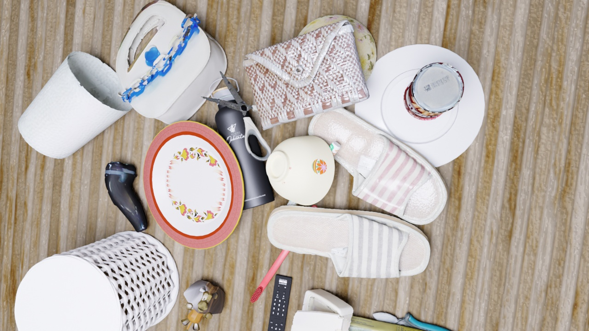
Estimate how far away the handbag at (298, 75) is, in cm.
65.7
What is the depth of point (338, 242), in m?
0.670
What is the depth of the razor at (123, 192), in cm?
78.9
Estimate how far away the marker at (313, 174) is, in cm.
71.5
